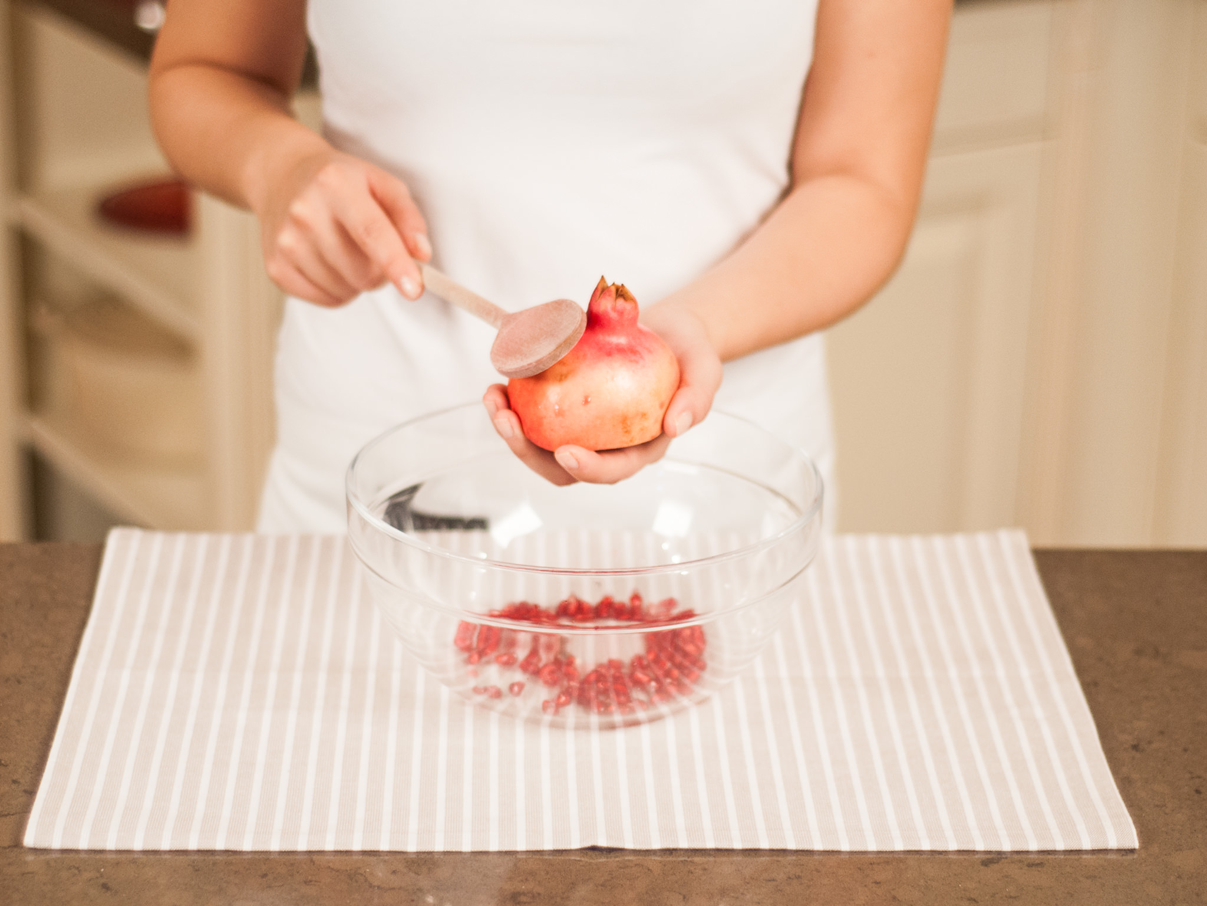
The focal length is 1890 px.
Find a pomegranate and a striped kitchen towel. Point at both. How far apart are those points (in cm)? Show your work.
Pomegranate: at (601, 382), depth ≈ 105.3 cm
Striped kitchen towel: at (422, 766), depth ≈ 102.5 cm
Gap in the image plane ≈ 23.0 cm
Depth gap = 105.3 − 102.5 = 2.8 cm
Distance = √(gap in the image plane² + depth gap²) = √(23.0² + 2.8²) = 23.2 cm
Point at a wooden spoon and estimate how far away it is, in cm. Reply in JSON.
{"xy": [517, 328], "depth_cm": 106.8}
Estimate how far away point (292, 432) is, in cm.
140.9
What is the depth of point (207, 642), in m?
1.13
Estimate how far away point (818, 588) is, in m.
1.20
